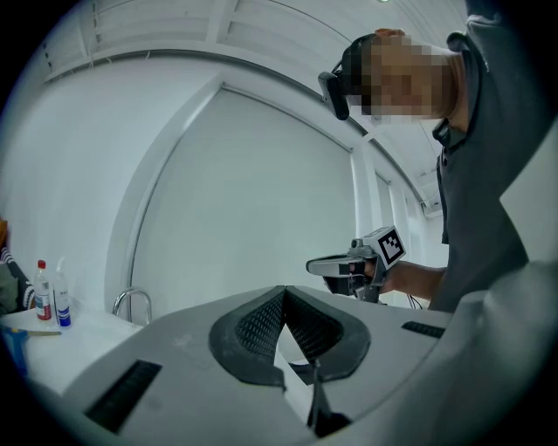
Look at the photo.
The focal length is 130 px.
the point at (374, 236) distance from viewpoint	8.9 in
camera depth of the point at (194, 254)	22.8 in
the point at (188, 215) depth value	23.6 in
